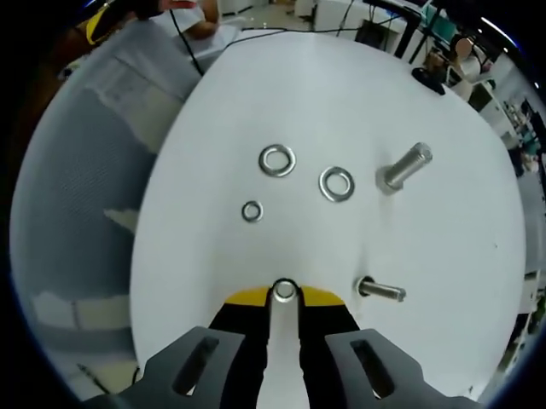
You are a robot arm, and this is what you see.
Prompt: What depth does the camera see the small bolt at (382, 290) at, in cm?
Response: 10.2 centimetres.

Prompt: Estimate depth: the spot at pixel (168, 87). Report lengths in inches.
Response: 7.5 inches.

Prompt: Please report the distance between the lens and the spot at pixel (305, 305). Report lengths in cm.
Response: 8.1 centimetres.

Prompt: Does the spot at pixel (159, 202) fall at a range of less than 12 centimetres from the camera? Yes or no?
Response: No.

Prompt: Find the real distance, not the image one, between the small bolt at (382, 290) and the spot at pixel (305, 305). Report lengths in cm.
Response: 6.3 centimetres.

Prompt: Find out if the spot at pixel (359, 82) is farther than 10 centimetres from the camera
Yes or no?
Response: Yes.

